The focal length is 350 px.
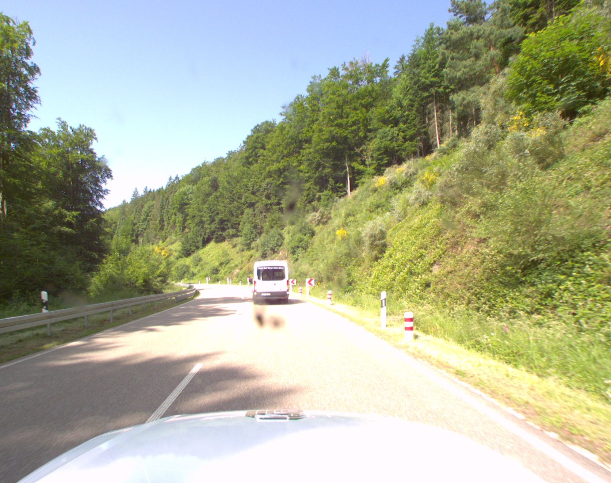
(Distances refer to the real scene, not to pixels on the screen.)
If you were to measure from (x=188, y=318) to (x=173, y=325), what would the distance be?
6.69ft

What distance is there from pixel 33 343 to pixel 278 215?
71.3 m

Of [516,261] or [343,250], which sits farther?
[343,250]

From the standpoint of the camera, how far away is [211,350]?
726 cm

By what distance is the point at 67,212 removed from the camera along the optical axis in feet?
188

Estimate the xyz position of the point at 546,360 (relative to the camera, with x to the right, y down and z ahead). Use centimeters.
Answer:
(414, 205, 645)

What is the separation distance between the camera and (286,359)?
6.55m

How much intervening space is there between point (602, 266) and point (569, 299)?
82cm

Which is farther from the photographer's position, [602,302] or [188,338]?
[188,338]

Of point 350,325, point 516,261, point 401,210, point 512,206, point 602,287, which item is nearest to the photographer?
point 602,287

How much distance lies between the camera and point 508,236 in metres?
8.78

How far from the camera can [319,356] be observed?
22.0 feet

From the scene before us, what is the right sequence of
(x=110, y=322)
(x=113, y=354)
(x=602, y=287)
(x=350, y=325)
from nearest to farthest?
(x=113, y=354) < (x=602, y=287) < (x=350, y=325) < (x=110, y=322)

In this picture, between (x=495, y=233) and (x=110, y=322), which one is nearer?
(x=495, y=233)

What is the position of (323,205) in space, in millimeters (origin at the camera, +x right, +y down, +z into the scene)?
(2910, -6228, 66245)

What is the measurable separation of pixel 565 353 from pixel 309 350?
4.32 metres

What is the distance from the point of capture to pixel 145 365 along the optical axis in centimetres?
594

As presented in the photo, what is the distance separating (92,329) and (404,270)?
13.7m

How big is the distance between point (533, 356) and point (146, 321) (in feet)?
37.9

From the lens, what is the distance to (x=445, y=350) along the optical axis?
707 cm

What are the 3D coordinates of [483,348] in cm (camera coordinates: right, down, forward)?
(376, 229, 786)

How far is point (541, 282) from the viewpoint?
341 inches

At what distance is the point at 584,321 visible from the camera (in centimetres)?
708
